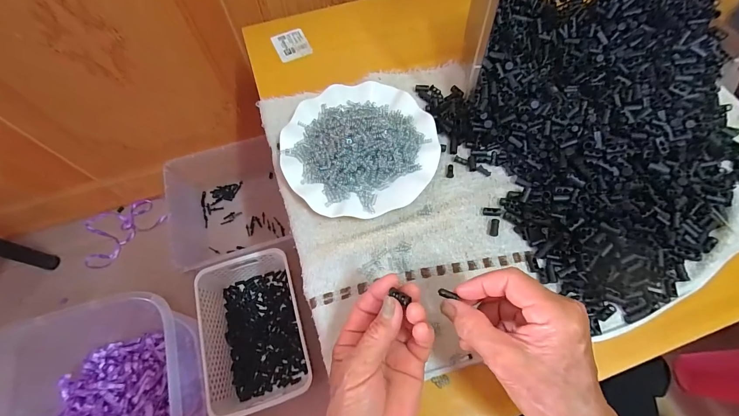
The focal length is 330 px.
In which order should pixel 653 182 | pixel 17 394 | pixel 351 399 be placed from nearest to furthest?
pixel 351 399 → pixel 653 182 → pixel 17 394

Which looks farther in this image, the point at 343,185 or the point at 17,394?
the point at 17,394

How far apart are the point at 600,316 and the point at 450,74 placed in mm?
340

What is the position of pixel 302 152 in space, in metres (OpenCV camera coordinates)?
(-0.080, -0.066, 0.391)

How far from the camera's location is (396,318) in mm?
257

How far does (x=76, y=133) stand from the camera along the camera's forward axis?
690 mm

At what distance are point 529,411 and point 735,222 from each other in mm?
348

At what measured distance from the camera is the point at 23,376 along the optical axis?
72.2 cm

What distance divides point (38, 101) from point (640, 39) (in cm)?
95.7

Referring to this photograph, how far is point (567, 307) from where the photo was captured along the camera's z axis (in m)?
0.217

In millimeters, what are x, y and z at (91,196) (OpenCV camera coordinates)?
(-842, -34, 995)

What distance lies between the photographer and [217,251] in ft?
2.805

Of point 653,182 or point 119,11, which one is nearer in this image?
point 653,182

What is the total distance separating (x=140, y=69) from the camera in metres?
0.605

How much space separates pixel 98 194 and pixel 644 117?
1.299 meters

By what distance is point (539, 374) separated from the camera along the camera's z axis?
21.1 cm

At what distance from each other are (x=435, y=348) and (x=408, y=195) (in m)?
0.158

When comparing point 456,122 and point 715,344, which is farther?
point 715,344

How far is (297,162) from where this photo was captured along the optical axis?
38.4 centimetres

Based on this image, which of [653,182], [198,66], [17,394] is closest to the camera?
[653,182]

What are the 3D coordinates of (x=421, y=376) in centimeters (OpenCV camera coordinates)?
(4.3, 14.0, 27.3)

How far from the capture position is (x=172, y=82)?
64.7 centimetres

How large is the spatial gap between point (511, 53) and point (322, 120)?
0.246m
